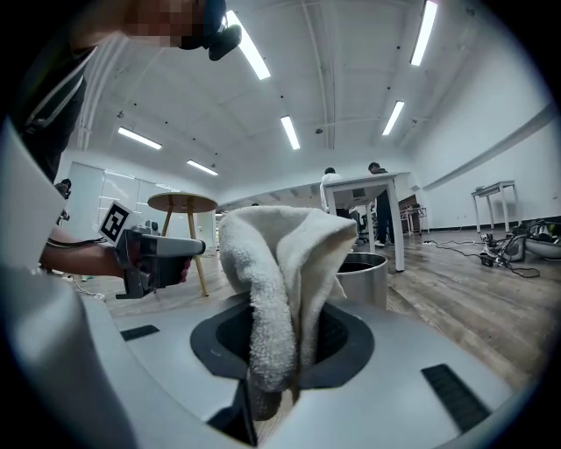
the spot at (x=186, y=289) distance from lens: 0.89 m.
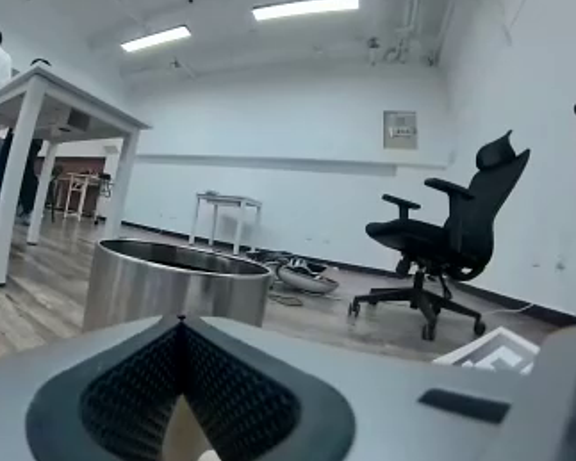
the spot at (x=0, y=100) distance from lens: 0.61 m.
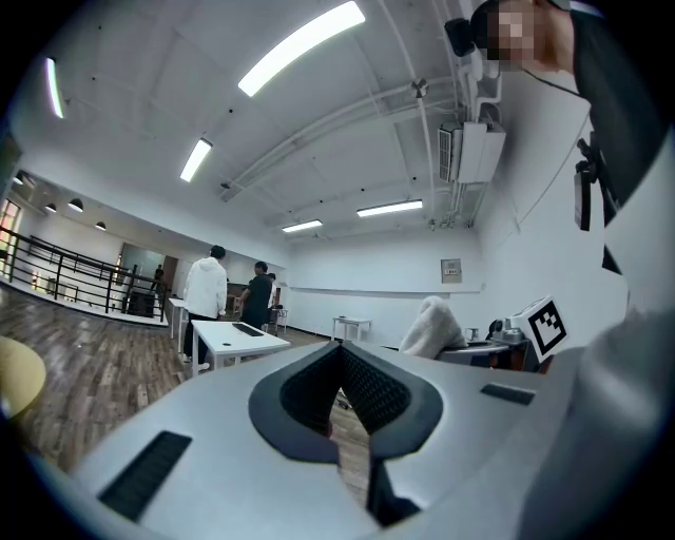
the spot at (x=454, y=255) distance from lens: 3.30 m.
